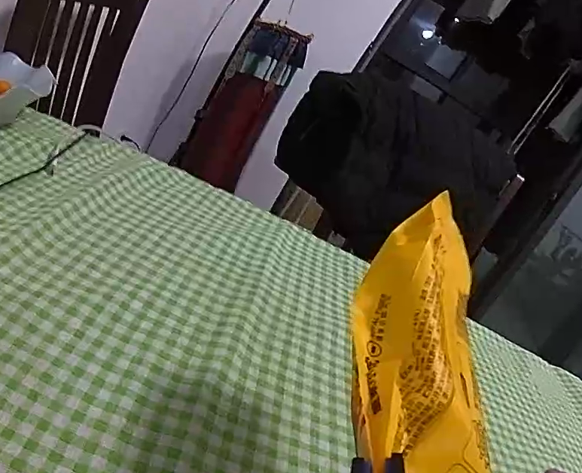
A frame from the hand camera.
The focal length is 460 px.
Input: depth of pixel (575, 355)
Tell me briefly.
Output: Roughly 2.15 metres from the viewpoint.
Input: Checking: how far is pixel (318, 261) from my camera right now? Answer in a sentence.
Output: It's roughly 0.52 metres from the lens.
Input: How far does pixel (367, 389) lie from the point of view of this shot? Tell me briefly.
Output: Around 0.13 metres.
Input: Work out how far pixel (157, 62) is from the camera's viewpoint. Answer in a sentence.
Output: The depth is 1.48 metres.
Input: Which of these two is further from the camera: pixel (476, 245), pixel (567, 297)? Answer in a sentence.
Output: That's pixel (567, 297).
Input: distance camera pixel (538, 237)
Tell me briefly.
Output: Estimated at 1.92 metres.
